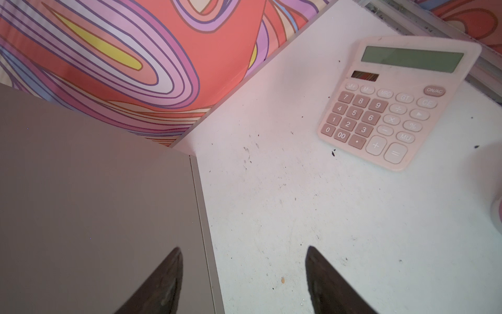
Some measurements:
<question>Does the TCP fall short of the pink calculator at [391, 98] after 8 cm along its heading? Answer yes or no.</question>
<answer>yes</answer>
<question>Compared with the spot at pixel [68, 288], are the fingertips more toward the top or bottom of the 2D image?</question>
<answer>top</answer>
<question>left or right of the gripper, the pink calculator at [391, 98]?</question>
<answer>right</answer>
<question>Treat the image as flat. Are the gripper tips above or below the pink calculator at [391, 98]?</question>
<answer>below</answer>
